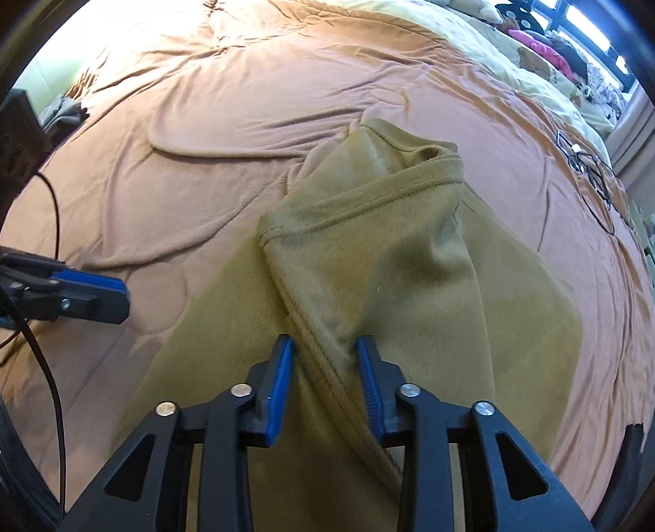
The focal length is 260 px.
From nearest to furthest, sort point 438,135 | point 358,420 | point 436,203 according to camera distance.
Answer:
point 358,420, point 436,203, point 438,135

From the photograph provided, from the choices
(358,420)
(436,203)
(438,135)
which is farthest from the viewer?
(438,135)

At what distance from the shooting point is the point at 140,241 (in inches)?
6.47

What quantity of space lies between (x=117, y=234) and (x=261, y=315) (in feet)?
0.53

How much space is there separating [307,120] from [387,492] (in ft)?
0.98

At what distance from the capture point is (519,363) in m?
0.14

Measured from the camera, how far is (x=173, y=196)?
0.617 feet

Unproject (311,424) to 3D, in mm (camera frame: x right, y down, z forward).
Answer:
(-6, 67, 97)

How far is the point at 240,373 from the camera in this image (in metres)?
0.10

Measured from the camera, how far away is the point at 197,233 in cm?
17.3

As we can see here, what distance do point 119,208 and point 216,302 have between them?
16.7cm

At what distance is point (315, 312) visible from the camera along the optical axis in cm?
11.1

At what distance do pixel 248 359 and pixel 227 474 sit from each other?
0.224 ft

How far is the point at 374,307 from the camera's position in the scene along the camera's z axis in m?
0.12

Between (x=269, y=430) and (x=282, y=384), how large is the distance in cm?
2.2

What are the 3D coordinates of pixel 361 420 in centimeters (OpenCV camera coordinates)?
(1.4, 6.1, 9.1)

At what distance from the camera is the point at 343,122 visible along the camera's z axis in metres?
0.24

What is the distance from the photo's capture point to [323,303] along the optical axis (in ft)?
0.38

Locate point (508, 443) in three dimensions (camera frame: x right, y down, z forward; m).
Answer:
(0.049, 0.047, 0.045)

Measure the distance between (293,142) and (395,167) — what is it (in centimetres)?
10.6

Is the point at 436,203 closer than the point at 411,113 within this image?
Yes

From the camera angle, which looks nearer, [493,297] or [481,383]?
[481,383]
